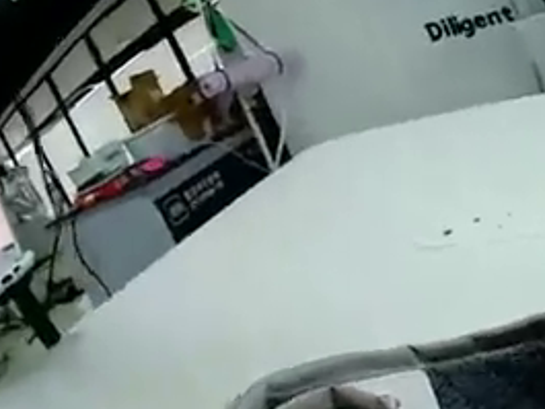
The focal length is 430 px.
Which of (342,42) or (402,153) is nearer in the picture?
(402,153)

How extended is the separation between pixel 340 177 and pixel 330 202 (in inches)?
4.75

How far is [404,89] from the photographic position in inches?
96.39

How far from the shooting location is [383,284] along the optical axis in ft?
1.203

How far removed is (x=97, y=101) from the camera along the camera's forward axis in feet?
14.824

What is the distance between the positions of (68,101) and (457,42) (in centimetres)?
427.2

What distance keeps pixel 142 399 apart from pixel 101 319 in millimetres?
258

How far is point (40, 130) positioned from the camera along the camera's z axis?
511.3 centimetres

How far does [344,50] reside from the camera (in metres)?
2.482

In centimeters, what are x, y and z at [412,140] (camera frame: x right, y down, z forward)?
(27.3, -12.9, 81.0)

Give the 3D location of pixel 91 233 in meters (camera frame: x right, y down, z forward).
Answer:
(-1.057, 0.151, 2.377)

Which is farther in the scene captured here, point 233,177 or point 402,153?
point 233,177

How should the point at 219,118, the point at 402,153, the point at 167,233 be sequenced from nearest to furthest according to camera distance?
the point at 402,153
the point at 167,233
the point at 219,118

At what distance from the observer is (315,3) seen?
7.941 feet

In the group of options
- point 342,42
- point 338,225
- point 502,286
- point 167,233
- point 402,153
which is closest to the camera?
point 502,286

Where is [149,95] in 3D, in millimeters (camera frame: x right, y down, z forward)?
(-785, -730, 2690)

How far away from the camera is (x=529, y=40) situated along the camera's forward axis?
41.58 inches

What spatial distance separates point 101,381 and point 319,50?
2.467 m

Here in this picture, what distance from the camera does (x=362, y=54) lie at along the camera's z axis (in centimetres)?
245.4

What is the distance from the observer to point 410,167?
0.655 metres

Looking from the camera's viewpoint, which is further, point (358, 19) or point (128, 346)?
point (358, 19)

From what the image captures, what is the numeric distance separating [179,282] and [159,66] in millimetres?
3783

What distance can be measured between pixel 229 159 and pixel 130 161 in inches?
28.40
